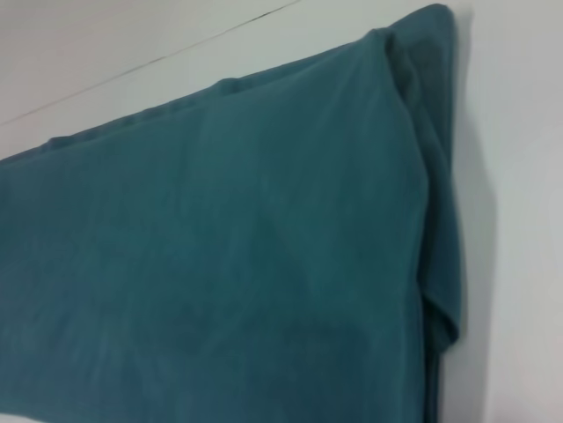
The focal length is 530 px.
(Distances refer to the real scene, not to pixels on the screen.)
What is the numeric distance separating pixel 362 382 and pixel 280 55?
239 millimetres

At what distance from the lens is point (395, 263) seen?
0.247 metres

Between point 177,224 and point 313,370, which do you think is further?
point 177,224

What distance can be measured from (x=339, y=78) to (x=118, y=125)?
0.209m

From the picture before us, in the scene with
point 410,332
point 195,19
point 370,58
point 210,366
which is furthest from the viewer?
point 195,19

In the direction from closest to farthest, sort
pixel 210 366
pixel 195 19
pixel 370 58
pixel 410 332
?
pixel 410 332 → pixel 210 366 → pixel 370 58 → pixel 195 19

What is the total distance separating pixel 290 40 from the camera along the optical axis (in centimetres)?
38.1

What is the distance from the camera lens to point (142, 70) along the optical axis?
474mm

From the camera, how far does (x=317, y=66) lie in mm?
345

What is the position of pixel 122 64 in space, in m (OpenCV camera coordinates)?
(-0.153, -0.139, 0.501)

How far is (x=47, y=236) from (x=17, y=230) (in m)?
0.048

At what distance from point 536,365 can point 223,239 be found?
0.177 metres

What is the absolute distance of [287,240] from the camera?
0.287m

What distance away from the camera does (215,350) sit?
27.7 centimetres

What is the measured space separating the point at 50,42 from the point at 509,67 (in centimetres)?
53.8

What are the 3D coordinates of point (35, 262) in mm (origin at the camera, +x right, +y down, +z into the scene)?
(-190, 37, 407)

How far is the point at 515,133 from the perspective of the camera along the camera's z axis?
24.9 cm

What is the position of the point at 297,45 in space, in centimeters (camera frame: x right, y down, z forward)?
(0.8, -11.7, 37.4)

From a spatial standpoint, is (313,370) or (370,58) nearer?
(313,370)

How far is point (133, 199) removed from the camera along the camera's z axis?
1.251 feet

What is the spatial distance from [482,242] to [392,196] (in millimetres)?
51

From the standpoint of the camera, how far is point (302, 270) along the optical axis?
273mm

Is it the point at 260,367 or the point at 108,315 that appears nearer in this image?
the point at 260,367
